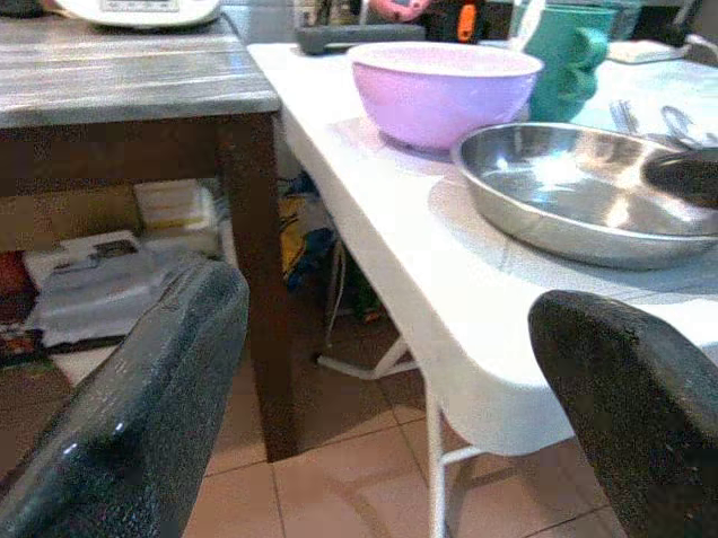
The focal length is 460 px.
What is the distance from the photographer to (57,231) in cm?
95.0

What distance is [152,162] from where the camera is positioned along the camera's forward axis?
1.606 ft

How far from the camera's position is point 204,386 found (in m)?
0.077

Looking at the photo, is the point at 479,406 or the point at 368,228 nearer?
the point at 479,406

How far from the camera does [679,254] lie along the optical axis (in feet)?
0.682

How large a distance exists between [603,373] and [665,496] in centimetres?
2.0

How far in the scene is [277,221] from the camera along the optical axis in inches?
22.93

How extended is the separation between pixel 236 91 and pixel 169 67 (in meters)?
0.138

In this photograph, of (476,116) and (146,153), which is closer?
(476,116)

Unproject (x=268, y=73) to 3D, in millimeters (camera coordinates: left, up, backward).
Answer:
(113, 244, -572)

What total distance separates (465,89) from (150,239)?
2.865 feet

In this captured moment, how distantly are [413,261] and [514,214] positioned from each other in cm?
5.7

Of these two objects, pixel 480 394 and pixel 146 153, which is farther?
pixel 146 153

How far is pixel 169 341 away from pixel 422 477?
35.88 inches

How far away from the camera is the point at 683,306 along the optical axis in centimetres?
20.2

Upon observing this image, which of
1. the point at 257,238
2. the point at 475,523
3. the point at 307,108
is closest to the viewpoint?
the point at 307,108

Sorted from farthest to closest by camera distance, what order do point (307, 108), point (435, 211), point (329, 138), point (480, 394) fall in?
point (307, 108)
point (329, 138)
point (435, 211)
point (480, 394)

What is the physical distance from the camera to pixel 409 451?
917 millimetres

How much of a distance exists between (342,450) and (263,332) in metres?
0.361

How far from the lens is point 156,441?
0.061 metres

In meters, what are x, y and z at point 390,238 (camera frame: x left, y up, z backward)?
(-0.017, 0.017, -0.256)

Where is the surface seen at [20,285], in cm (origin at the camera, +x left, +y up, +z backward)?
(73.3, -3.7, -99.8)

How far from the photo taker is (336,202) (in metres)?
0.336
